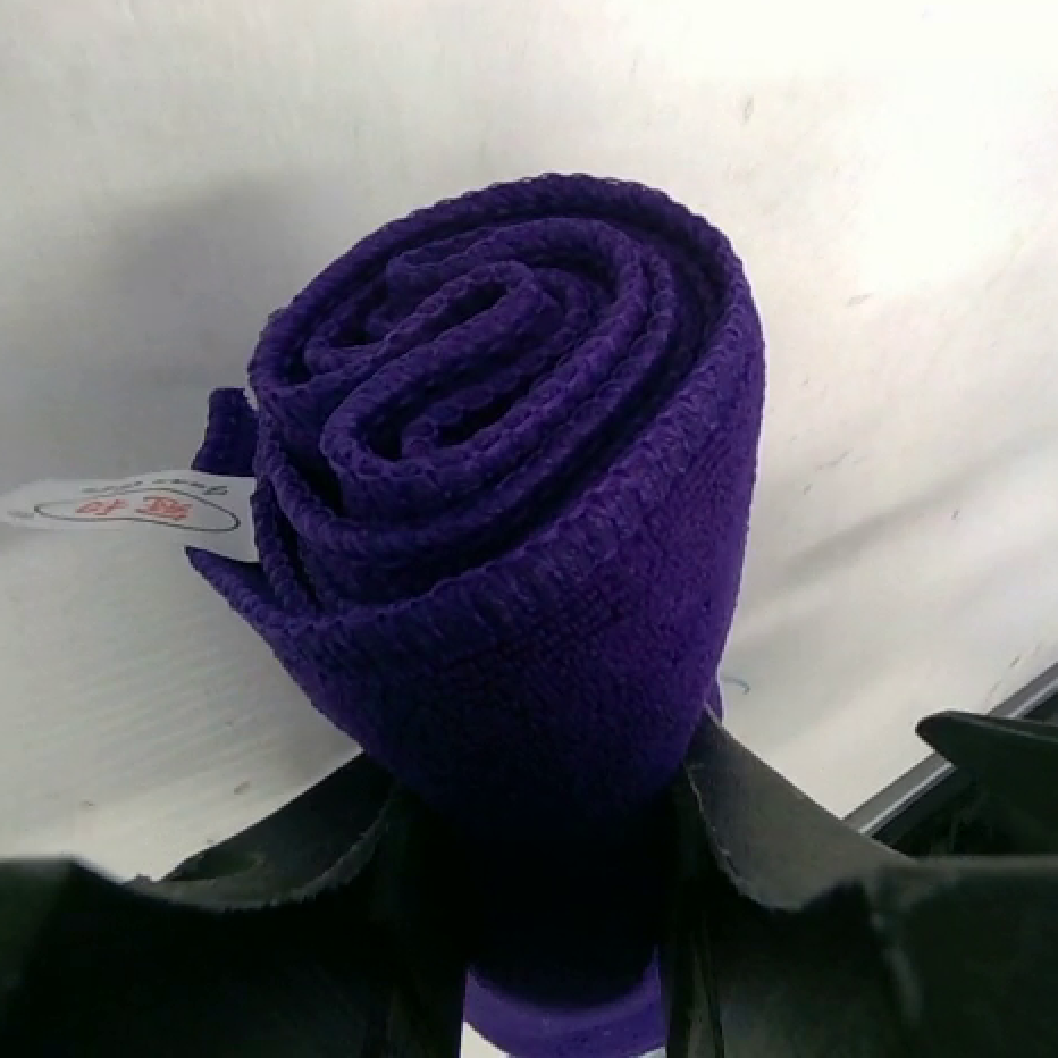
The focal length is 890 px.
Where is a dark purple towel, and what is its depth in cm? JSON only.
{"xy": [498, 446], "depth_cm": 8.0}
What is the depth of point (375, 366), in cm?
9.1
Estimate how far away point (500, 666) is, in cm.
7.9
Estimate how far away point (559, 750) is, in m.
0.088
